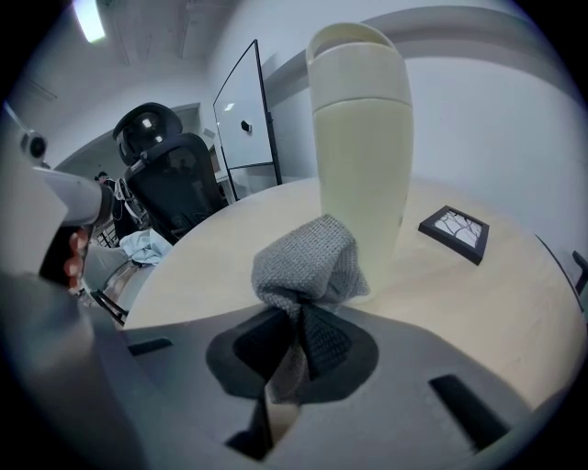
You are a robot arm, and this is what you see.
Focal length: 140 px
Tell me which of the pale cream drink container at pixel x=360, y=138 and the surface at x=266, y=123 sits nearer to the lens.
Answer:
the pale cream drink container at pixel x=360, y=138
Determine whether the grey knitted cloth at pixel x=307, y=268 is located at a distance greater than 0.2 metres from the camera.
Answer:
nope
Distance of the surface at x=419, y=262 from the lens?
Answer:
0.136 metres
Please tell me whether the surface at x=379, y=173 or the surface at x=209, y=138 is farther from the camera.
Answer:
the surface at x=209, y=138
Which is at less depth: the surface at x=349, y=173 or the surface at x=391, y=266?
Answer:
the surface at x=349, y=173
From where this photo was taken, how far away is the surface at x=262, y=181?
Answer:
1.647 metres
